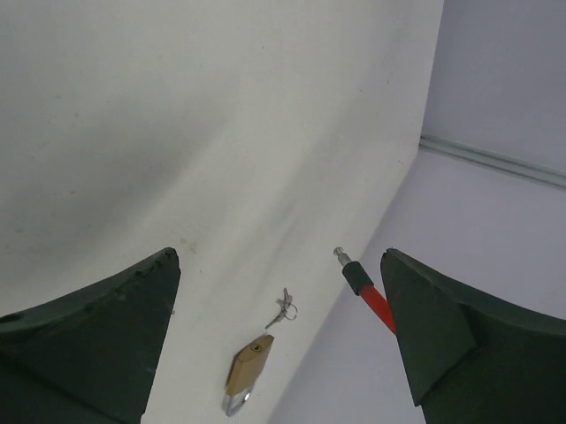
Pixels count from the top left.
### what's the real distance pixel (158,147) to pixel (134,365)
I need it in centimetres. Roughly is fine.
12 cm

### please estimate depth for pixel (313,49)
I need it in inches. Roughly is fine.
11 in

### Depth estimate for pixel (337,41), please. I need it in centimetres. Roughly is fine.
32 cm

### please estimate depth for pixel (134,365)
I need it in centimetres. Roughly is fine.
10 cm

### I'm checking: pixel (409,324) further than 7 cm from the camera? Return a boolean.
True

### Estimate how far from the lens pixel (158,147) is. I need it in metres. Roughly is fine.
0.19 m

